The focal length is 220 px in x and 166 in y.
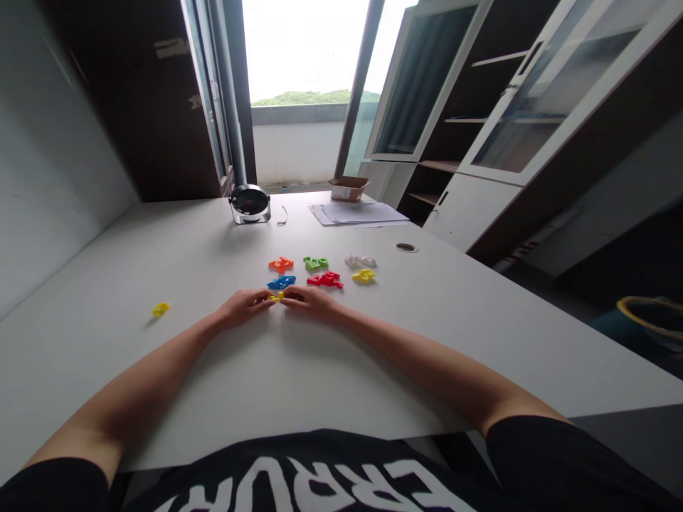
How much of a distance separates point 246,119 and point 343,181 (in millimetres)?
1242

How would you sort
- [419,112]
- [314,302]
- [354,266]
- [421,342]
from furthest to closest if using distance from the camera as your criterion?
[419,112] > [354,266] > [314,302] > [421,342]

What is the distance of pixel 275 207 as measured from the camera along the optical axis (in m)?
0.973

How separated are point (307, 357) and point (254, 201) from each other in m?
0.662

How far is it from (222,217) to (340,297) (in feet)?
2.086

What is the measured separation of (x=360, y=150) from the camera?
212.0cm

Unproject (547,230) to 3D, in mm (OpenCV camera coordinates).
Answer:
(1171, -206, 1856)

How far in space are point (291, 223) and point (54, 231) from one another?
2.494 feet

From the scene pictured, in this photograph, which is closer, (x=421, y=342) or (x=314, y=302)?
(x=421, y=342)

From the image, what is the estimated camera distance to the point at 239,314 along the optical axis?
0.390 m

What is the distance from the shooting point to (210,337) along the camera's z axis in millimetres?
339

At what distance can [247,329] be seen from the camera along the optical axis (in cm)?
39.0

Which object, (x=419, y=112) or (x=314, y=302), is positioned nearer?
(x=314, y=302)

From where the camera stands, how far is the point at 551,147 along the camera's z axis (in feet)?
4.684

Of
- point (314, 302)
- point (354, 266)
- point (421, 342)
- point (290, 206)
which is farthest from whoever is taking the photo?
point (290, 206)

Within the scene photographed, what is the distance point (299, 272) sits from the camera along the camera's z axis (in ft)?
1.981

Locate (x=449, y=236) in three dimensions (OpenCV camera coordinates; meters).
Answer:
(0.727, -0.188, 1.972)

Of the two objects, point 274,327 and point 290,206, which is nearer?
point 274,327

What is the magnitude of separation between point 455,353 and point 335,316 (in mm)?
169

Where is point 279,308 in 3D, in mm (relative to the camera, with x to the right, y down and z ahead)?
(-133, 154, 473)

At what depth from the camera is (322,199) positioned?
110.8cm

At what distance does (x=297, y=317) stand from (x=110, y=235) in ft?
2.581

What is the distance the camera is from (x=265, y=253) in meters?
0.649
